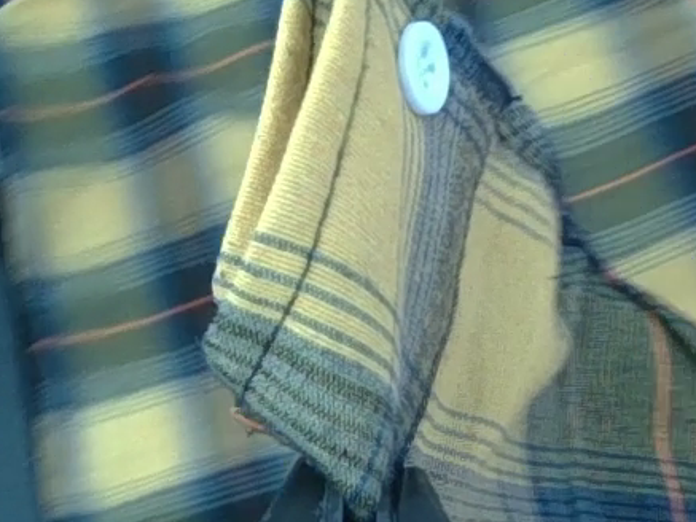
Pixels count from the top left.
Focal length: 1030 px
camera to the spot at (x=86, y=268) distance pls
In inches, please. Roughly 22.2 inches.
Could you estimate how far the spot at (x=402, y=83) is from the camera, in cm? 12.7 centimetres from the camera.
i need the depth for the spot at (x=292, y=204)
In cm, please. Maybe 11.6 centimetres.
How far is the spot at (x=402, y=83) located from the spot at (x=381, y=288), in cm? ~2.6 centimetres
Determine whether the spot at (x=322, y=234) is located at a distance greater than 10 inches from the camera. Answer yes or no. No
